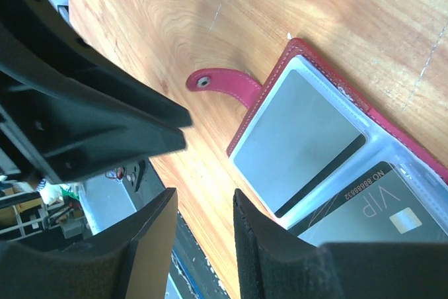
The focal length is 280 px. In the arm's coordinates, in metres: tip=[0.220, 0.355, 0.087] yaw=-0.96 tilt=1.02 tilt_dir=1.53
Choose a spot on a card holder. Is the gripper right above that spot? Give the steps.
Card holder: at (349, 184)
Spot straight below the gripper: (275, 170)
Error right in the picture: about 0.048 m
Error up in the picture: about 0.008 m (measured in the arm's xy plane; from this camera angle, the point appears below the landing spot)
Picture right, in the arm's axes = (cos(yaw), sin(yaw)) = (cos(-0.96), sin(-0.96)) = (0.574, -0.819)
Picture up, in the arm's axes = (-sin(yaw), cos(yaw)) = (0.819, 0.574)
Move = error right * picture right + error up * picture up = 0.048 * (0.574, -0.819) + 0.008 * (0.819, 0.574) = (0.034, -0.035) m
New position = tip + move = (0.220, 0.355) + (0.034, -0.035) = (0.254, 0.320) m
Distance to move = sqrt(0.034^2 + (-0.035)^2) = 0.049 m
Lined up (within 0.02 m)? 0.049 >= 0.02, so no
